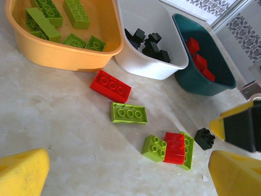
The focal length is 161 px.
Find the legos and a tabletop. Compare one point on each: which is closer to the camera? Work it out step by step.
Legos: pixel (110, 86), depth ≈ 26.9 cm
Tabletop: pixel (53, 118), depth ≈ 22.0 cm
Comparison: 22.0 < 26.9
Closer: tabletop
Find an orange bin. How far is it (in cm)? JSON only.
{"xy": [61, 55], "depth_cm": 22.2}
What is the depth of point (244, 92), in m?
0.559
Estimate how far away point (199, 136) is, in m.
0.326
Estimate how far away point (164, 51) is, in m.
0.378
